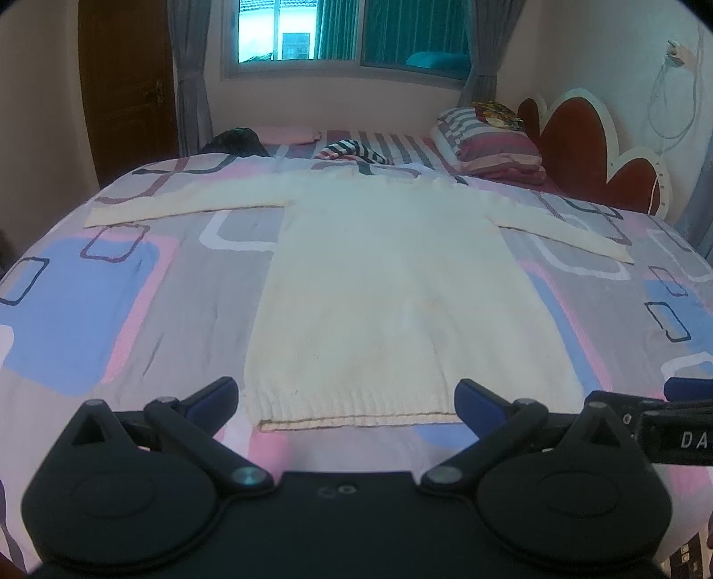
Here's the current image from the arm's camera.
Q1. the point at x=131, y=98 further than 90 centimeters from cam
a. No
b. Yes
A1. b. Yes

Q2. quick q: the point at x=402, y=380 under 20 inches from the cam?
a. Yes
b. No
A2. a. Yes

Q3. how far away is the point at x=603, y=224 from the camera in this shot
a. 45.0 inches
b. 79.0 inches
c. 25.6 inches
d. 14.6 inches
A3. c. 25.6 inches

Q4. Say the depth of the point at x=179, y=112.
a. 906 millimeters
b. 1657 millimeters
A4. b. 1657 millimeters

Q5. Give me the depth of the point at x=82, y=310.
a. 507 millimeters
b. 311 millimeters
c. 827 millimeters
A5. b. 311 millimeters

